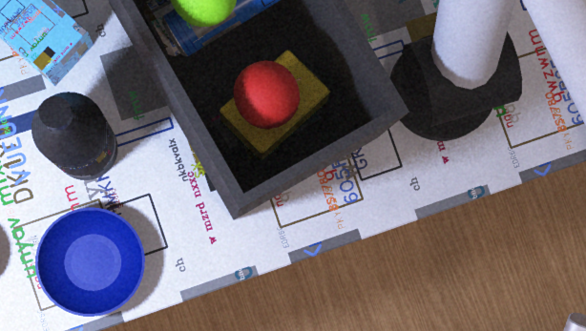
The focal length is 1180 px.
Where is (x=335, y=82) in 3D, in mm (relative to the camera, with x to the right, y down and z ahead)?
(51, -100, 1428)

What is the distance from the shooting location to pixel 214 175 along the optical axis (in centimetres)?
129.6

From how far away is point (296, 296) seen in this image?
2101 mm

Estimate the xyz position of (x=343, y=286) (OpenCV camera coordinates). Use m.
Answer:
(0.089, 0.216, 2.109)

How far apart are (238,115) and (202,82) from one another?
130 mm

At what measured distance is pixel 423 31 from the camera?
144.9cm

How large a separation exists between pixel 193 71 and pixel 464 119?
32.8 centimetres

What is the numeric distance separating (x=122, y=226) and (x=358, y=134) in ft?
1.070

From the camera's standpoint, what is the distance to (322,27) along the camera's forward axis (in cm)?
133.1

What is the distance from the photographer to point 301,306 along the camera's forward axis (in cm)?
210.0

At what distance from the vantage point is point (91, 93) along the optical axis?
4.624 ft

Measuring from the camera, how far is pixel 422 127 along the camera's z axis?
1.401m

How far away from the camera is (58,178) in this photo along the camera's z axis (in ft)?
4.581

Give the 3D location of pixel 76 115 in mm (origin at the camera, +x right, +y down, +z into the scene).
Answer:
(-211, -49, 1156)

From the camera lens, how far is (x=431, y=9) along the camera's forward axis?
145.2cm
